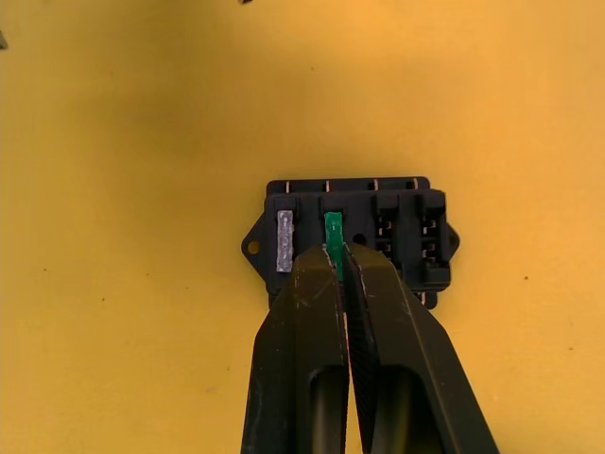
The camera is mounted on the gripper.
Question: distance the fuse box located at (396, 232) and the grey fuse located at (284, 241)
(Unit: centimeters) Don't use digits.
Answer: Four centimetres

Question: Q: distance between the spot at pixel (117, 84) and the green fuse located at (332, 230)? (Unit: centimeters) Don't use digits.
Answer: Twelve centimetres

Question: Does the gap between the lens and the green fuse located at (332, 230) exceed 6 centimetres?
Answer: Yes

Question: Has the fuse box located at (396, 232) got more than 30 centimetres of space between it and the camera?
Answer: No

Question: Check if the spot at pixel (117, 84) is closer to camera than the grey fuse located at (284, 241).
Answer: No

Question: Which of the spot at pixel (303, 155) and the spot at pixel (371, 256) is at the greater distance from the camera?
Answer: The spot at pixel (303, 155)

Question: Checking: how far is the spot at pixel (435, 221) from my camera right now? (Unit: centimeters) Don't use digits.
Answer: Thirteen centimetres

